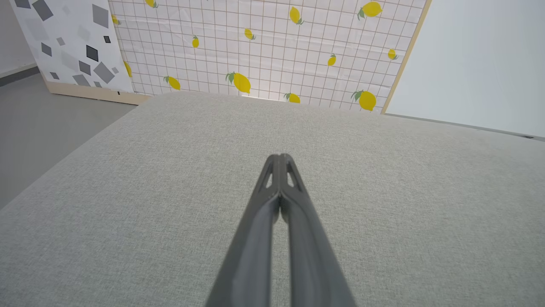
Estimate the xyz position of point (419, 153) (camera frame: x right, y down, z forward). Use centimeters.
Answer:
(24.9, 1.6, 34.1)

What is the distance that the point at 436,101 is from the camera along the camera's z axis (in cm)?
109.1

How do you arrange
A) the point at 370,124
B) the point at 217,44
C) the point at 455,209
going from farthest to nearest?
the point at 217,44, the point at 370,124, the point at 455,209

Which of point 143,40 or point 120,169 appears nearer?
point 120,169

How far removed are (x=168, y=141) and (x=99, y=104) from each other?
3.804 ft

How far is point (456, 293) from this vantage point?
0.181 meters

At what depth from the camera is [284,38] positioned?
847 millimetres

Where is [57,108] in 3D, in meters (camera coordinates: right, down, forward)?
(-1.162, -0.192, 1.076)

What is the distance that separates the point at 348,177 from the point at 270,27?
760mm

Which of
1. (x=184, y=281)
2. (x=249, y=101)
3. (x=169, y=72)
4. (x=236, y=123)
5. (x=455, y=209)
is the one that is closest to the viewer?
(x=184, y=281)

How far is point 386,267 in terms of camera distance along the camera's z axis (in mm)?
196

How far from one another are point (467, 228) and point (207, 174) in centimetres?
32.4

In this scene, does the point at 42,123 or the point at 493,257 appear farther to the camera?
the point at 42,123

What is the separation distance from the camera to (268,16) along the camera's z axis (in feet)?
2.648

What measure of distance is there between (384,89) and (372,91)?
0.053 m

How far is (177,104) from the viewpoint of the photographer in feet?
1.434

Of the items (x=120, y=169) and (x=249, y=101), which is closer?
(x=120, y=169)

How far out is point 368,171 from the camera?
0.294m

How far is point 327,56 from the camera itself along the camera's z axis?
2.844 ft

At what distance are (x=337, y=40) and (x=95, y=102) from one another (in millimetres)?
1317

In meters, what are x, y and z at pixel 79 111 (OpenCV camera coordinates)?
(-1.022, -0.175, 1.072)

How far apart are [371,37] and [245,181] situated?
0.836 meters

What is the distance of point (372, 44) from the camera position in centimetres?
82.1
